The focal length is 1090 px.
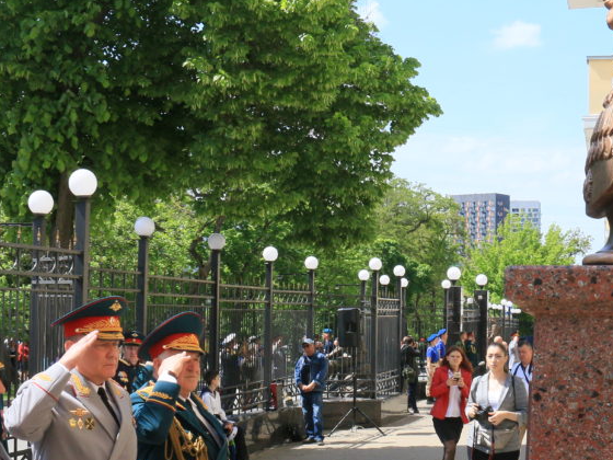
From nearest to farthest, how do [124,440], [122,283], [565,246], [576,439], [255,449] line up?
1. [576,439]
2. [124,440]
3. [122,283]
4. [255,449]
5. [565,246]

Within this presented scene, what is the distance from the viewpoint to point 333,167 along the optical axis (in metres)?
15.1

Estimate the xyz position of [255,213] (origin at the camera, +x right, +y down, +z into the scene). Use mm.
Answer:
(-705, -232, 15264)

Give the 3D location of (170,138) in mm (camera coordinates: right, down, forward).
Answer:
(-1882, -1260, 15257)

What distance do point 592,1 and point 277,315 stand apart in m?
9.34

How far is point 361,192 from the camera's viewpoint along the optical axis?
51.1 feet

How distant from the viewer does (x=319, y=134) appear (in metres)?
15.2

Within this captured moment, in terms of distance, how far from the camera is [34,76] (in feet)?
46.2

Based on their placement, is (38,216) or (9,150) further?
(9,150)

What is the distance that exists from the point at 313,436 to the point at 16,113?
7022mm

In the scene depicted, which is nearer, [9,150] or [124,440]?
[124,440]

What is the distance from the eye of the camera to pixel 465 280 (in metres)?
68.5

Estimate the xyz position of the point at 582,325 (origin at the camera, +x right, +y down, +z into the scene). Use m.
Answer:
(0.80, 0.28, 3.13)

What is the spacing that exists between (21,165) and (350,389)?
29.4 ft

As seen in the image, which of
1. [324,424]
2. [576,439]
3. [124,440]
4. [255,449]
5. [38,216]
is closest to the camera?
[576,439]

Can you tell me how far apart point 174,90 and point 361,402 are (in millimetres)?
7853

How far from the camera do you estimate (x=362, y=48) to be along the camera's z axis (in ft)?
52.8

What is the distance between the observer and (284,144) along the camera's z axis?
14.9 meters

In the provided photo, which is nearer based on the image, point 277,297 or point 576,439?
point 576,439

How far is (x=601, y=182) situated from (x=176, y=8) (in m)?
11.2

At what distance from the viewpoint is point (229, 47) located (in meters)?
13.8

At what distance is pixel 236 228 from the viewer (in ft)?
133

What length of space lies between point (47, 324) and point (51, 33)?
5.32 meters
